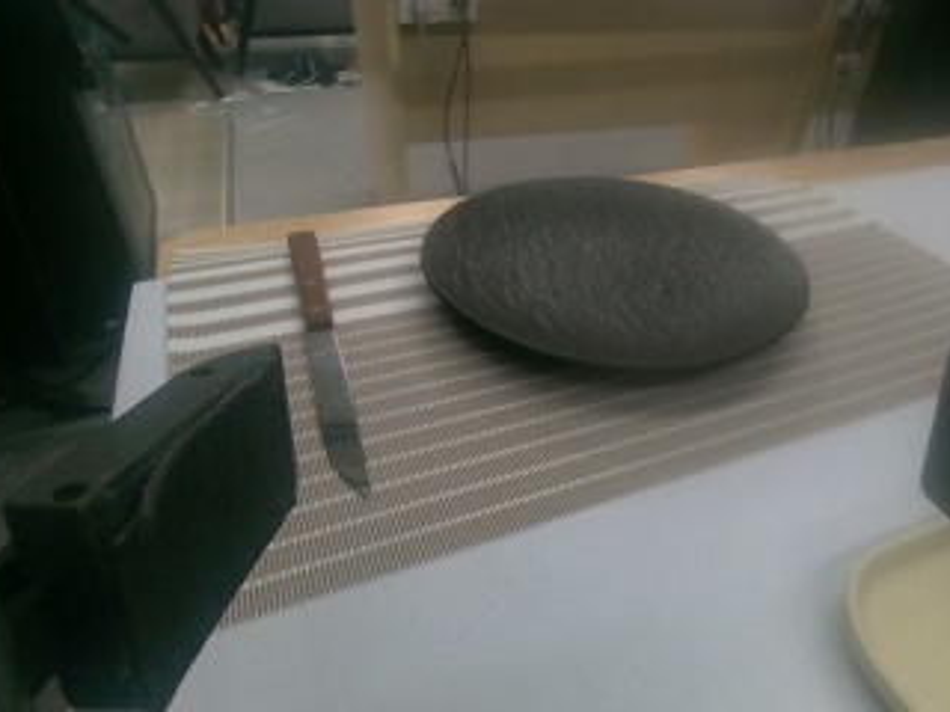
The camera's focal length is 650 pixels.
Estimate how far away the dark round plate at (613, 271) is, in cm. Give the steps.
True span ≈ 20.1 cm
Opposite edges: (426, 272), (806, 272)
Span in pixels = 806 - 426 = 380 px
Depth = focal length × true span / span in pixels = 650 × 20.1 / 380 = 34.4 cm
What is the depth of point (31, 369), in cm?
115.1
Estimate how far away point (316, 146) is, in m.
2.11
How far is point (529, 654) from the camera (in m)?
0.20
